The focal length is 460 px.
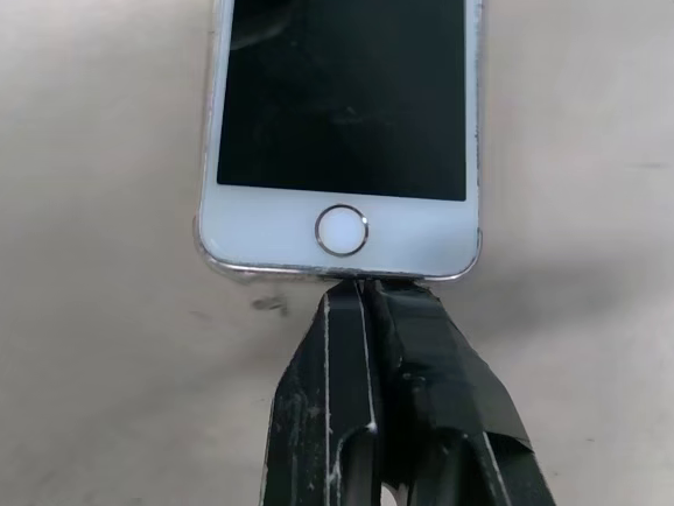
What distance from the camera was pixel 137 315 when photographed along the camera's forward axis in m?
0.096

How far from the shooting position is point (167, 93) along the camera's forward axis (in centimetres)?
9.9

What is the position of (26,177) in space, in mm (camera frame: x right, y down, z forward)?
(-68, -17, 97)

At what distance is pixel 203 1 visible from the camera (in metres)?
0.102

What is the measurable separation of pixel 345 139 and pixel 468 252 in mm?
36

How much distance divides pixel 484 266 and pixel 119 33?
3.81 inches

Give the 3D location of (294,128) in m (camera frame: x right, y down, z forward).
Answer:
(-0.009, -0.025, 0.094)

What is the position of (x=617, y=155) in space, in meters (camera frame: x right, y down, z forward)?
(0.065, -0.023, 0.109)

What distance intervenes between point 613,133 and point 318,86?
0.070 metres

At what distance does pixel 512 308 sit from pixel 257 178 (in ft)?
0.204

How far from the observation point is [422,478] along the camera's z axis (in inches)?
2.38

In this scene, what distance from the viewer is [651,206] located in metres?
0.109

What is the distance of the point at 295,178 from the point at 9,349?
0.070 meters

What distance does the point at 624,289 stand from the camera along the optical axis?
0.108m

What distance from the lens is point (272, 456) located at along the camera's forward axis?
57 millimetres

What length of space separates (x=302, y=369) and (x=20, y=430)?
2.73 inches

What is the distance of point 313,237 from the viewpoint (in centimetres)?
9.4

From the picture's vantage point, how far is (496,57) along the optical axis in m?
0.105
